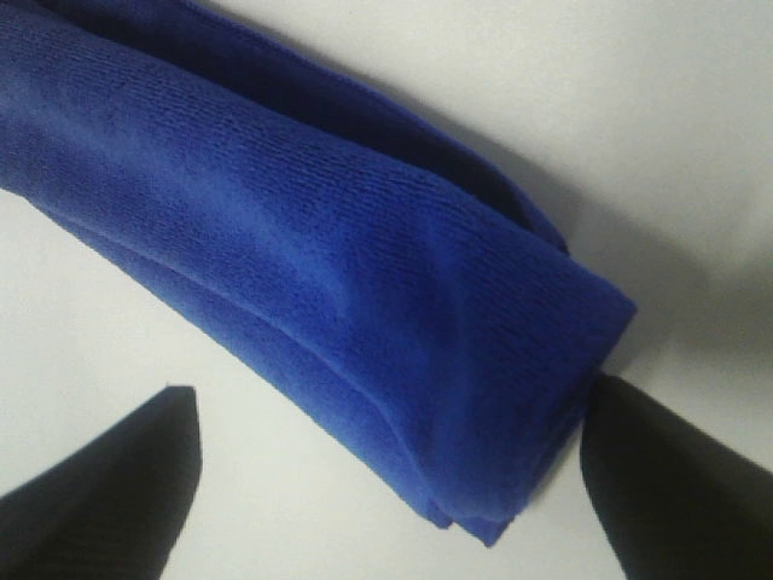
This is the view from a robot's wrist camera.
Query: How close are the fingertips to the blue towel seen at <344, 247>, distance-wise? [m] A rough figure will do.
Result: 0.04
